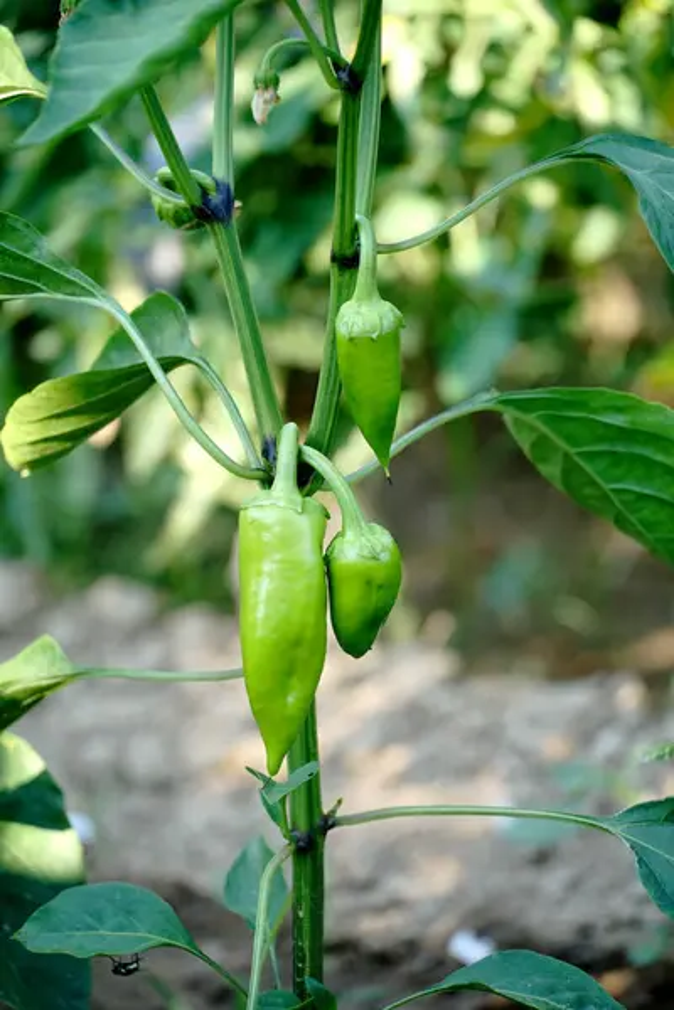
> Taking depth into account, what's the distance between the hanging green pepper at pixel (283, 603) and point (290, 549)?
0.7in.
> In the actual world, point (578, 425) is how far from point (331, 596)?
5.5in.
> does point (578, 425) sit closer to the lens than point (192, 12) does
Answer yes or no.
No.
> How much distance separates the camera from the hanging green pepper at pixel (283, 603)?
26.3in.
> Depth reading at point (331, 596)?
27.0in.
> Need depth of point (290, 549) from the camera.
26.2in.
